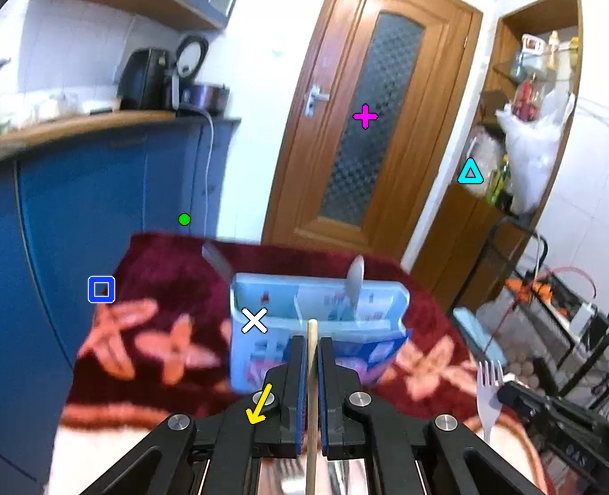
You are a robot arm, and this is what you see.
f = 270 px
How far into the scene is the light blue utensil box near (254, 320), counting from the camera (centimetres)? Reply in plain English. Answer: Looks like 21.1 centimetres.
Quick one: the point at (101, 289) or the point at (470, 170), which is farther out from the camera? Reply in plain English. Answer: The point at (470, 170).
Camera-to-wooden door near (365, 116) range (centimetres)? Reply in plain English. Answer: About 130.4 centimetres from the camera.
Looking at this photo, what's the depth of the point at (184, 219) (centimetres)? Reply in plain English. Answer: Looks like 115.7 centimetres.
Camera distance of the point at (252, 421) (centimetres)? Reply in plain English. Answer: Depth: 6.2 centimetres.
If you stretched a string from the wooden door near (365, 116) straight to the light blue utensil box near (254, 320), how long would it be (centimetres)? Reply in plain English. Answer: My estimate is 137.4 centimetres.
